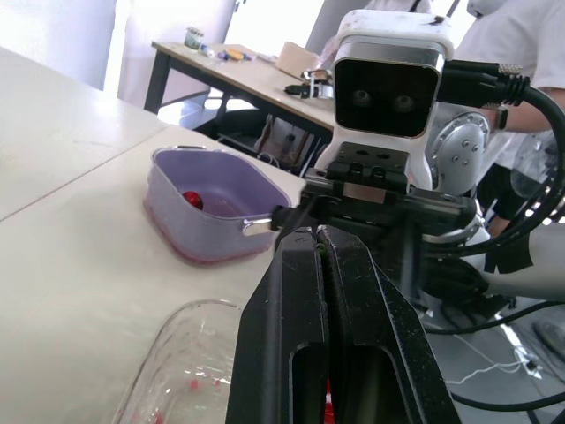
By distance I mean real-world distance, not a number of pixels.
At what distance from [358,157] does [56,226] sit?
1.078 feet

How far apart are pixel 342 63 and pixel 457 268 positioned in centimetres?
24.5

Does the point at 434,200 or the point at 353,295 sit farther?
the point at 434,200

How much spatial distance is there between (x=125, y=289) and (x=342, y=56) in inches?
11.27

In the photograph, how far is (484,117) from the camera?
23.0 centimetres

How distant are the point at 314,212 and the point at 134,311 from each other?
221 millimetres

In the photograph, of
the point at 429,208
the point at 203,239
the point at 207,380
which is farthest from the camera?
the point at 203,239

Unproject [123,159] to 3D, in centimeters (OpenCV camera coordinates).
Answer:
(-23.4, -7.6, 50.2)

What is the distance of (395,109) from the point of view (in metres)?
0.146

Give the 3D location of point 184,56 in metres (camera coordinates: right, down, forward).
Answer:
(-0.355, -0.553, 1.226)

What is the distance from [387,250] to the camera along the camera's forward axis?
15.8 cm

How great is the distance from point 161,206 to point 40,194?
0.443 ft

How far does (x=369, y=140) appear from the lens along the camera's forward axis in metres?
0.168

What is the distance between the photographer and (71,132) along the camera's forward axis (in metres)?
0.508

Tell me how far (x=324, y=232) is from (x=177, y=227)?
30.5 centimetres

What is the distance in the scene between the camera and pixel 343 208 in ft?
0.540

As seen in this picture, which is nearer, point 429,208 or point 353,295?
point 353,295

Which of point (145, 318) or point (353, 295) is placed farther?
point (145, 318)

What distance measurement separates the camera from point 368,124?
15.8 centimetres

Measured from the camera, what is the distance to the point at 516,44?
0.879 metres

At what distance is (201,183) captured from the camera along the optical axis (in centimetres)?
48.5

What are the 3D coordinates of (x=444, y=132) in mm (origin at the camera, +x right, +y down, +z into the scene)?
(110, -54, 236)

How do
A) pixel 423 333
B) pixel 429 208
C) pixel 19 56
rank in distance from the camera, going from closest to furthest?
1. pixel 423 333
2. pixel 429 208
3. pixel 19 56
